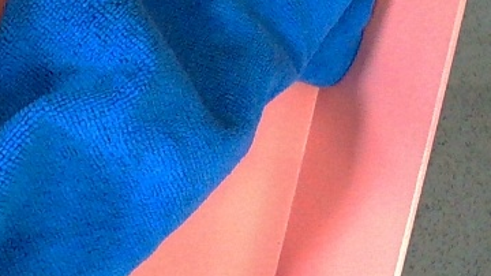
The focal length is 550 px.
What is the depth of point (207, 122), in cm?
24.1
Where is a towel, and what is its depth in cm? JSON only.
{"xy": [81, 133], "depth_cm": 21.7}
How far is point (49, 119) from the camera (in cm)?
21.1
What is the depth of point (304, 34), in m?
0.290
